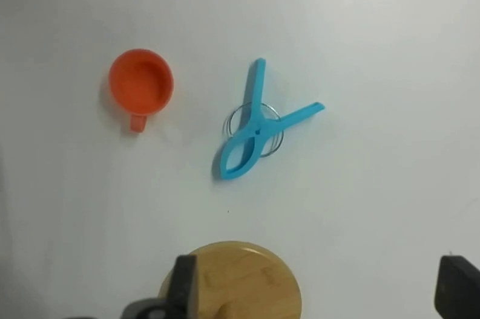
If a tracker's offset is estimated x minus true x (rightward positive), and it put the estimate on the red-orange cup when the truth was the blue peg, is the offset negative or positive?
negative

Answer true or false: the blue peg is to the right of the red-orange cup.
true

